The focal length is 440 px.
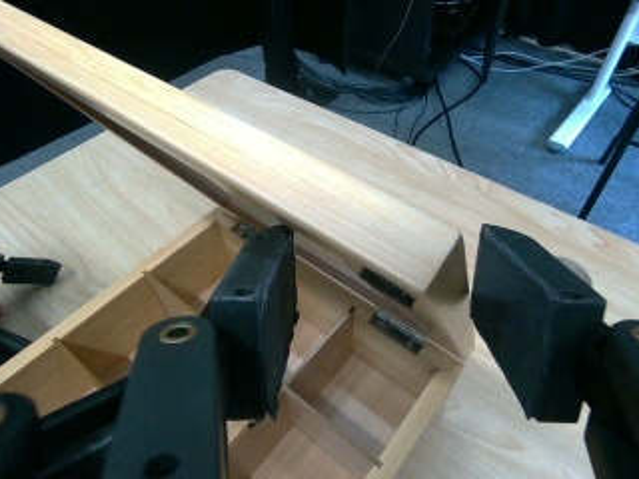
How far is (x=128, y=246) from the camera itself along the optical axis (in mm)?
443

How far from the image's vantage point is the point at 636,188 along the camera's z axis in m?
1.28

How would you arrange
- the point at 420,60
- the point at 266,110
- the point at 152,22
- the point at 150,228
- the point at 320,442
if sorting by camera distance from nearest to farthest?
the point at 320,442, the point at 150,228, the point at 266,110, the point at 152,22, the point at 420,60

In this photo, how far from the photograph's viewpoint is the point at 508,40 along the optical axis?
1.90 metres

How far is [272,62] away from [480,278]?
5.151ft

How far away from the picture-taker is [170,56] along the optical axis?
58.58 inches

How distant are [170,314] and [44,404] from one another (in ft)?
0.33

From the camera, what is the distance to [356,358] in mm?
341

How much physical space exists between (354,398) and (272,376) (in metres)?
0.26

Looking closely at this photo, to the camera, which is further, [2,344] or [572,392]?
[2,344]

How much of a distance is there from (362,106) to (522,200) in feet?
4.14

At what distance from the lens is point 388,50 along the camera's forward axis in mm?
1561

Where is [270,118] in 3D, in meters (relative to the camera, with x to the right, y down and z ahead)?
(-0.063, -0.159, 0.574)

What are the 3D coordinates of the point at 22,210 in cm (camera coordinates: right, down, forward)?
(-31.7, -3.1, 48.0)

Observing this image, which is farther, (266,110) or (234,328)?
(266,110)

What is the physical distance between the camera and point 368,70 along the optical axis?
67.71 inches

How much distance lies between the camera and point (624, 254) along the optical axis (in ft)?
1.32

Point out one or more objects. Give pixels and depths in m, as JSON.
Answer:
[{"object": "tea box", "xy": [320, 380], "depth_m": 0.314}]
